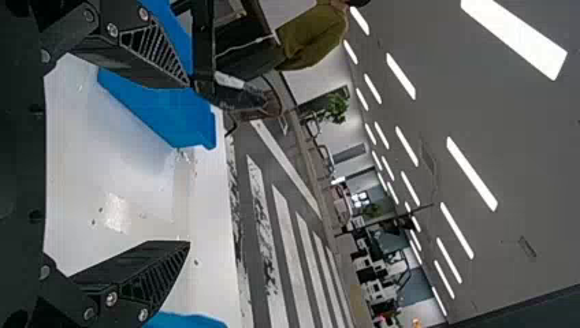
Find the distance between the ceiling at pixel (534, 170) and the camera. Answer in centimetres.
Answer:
About 295.1 cm
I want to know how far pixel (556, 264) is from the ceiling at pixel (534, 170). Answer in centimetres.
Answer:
About 113.6 cm
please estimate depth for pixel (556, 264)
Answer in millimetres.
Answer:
About 3188 mm
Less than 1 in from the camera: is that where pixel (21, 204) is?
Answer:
No
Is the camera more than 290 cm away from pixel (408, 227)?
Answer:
Yes
